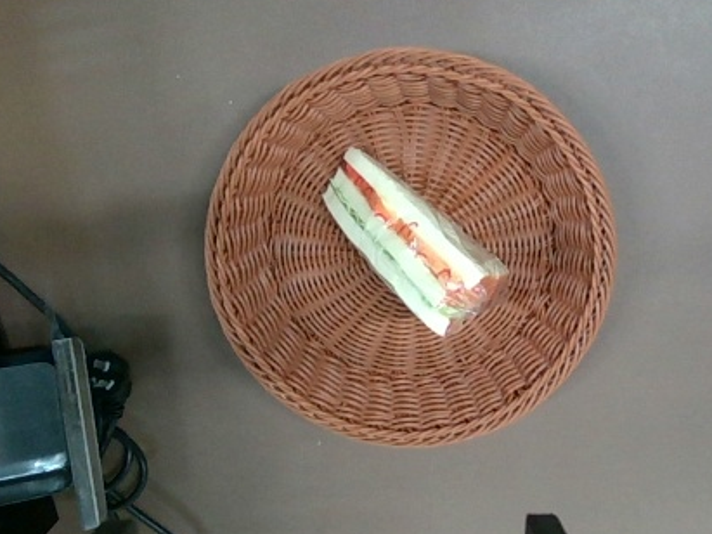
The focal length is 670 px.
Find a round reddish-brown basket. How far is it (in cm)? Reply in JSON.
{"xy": [453, 122], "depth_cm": 49.4}
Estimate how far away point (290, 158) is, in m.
0.49
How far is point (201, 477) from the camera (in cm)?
58.5
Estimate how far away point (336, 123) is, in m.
0.49
